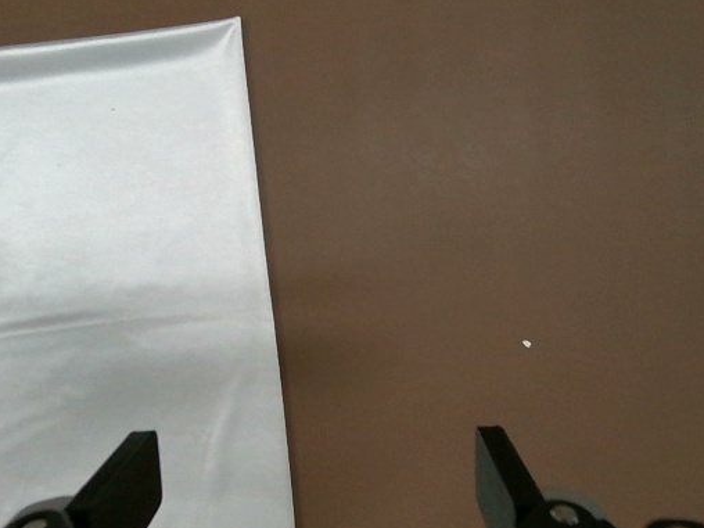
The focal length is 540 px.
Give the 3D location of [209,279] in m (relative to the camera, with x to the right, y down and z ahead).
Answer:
(-0.167, 0.017, 0.632)

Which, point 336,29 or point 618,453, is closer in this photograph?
point 336,29

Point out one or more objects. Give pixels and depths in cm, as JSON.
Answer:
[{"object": "cloth", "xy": [89, 211], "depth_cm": 62.5}]

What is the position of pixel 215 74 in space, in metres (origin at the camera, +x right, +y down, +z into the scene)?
(-0.157, -0.218, 0.606)

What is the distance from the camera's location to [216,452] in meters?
0.65

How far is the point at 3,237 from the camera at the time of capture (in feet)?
2.06

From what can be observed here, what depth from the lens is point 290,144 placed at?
2.024 feet

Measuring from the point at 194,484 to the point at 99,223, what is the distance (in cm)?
33.2

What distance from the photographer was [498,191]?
0.62 meters

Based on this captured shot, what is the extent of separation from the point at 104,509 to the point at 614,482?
2.247ft

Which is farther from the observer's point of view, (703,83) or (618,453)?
(618,453)

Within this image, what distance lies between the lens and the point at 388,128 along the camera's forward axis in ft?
2.01

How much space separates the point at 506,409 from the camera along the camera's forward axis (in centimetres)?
64.6

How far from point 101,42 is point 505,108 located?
1.541 feet

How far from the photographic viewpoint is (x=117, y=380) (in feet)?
2.12

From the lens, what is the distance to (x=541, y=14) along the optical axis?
1.961 feet

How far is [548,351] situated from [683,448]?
0.20m
